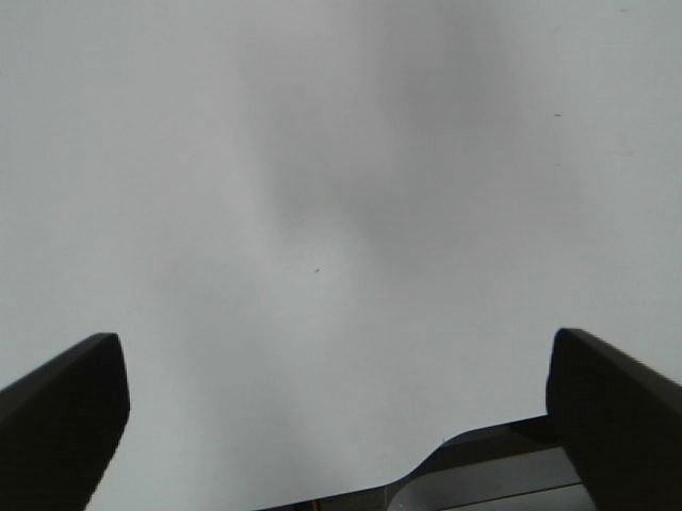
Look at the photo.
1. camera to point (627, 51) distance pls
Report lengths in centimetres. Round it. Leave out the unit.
29
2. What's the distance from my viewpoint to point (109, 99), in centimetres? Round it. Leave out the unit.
31
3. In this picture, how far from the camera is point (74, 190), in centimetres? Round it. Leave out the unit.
32
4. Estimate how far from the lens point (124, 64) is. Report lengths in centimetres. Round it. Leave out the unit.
31
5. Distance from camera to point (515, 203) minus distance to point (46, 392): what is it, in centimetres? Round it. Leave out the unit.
21
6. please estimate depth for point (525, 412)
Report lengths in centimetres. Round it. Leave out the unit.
32
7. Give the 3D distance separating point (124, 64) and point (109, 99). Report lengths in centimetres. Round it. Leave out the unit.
2
